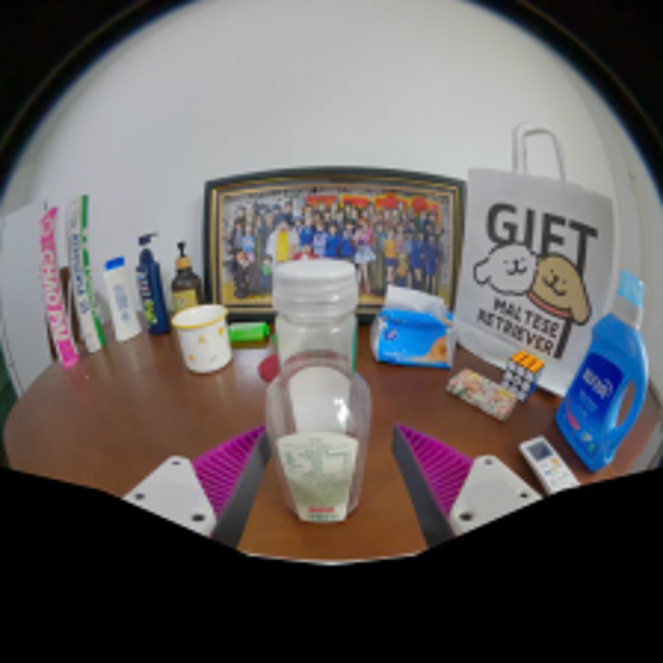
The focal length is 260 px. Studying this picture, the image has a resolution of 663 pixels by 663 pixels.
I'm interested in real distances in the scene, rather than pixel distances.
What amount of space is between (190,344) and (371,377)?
0.283 m

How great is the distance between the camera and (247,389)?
1.161 ft

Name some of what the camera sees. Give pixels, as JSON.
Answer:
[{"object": "glossy wooden table", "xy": [119, 415]}, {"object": "clear cylindrical plastic bottle", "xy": [315, 380]}]

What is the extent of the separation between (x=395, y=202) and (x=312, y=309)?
0.496m

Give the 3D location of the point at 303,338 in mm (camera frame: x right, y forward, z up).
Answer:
(-14, 119, -4)

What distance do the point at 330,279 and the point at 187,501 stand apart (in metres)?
0.106

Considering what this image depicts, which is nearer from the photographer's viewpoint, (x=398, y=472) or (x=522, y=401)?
(x=398, y=472)

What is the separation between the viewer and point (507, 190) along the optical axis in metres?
0.303

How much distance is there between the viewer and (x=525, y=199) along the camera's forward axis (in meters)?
0.280

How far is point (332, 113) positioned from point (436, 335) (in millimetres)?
568

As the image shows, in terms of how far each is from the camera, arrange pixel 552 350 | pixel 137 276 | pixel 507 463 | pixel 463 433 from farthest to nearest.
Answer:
pixel 137 276 → pixel 552 350 → pixel 463 433 → pixel 507 463

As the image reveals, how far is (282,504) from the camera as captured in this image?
19.4cm

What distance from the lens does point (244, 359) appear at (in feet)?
1.401

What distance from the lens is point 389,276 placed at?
1.776ft

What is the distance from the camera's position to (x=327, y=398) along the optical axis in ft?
0.418

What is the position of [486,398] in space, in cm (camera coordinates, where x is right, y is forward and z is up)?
(20.8, 29.6, -9.2)

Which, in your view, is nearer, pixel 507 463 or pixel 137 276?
pixel 507 463

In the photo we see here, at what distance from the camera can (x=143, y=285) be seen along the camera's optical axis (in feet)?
1.498
